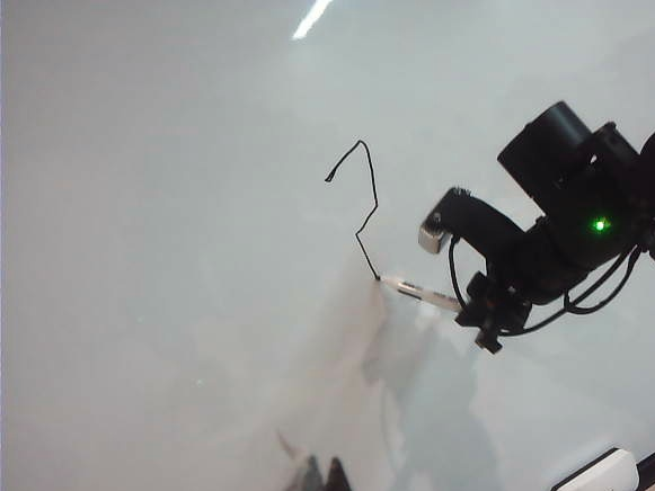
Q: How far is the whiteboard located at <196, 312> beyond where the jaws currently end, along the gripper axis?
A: Roughly 34.8 cm.
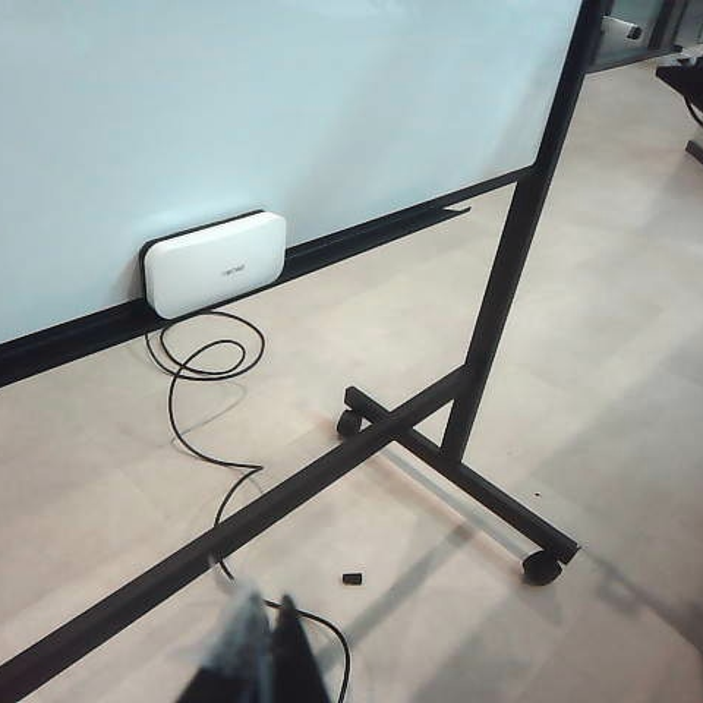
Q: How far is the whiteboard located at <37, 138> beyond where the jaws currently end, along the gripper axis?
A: Roughly 34.5 cm.
